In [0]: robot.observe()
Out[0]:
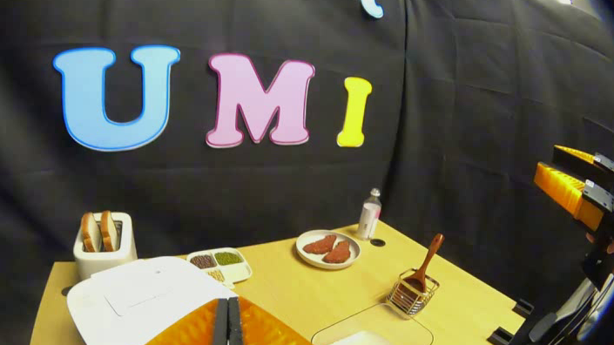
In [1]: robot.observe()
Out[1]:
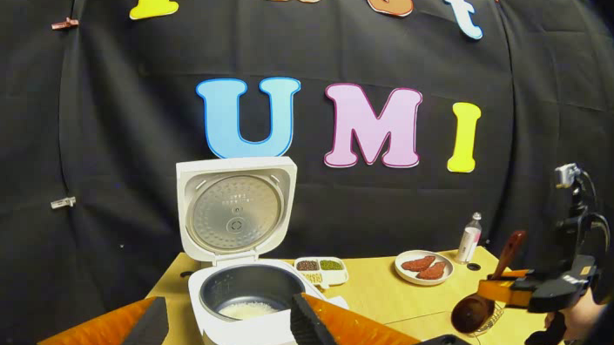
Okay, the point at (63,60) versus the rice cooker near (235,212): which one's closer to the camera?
The rice cooker near (235,212).
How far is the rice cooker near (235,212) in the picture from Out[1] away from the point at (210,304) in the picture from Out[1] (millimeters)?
221 millimetres.
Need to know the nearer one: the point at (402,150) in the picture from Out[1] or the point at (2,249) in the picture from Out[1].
The point at (2,249) in the picture from Out[1].
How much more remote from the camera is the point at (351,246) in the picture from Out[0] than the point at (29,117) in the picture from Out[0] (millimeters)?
492 millimetres.
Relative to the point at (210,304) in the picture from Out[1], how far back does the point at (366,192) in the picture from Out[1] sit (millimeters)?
465 millimetres.
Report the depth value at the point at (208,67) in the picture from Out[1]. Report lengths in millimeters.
775 millimetres.
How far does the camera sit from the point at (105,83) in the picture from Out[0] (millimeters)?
511 millimetres.
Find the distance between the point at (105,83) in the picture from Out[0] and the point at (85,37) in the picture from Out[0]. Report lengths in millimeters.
156 millimetres.
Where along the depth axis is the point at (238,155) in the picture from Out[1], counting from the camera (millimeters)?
853 millimetres.
